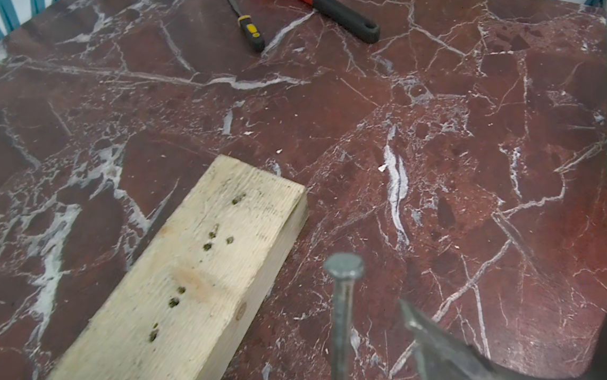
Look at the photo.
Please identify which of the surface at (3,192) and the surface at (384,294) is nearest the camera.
Measured from the camera, the closer of the surface at (3,192) and the surface at (384,294) is the surface at (384,294).
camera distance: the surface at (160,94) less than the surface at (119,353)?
no
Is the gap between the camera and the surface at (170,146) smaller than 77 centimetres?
yes
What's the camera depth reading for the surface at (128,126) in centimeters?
The surface at (128,126) has a depth from the camera of 38.9 centimetres.
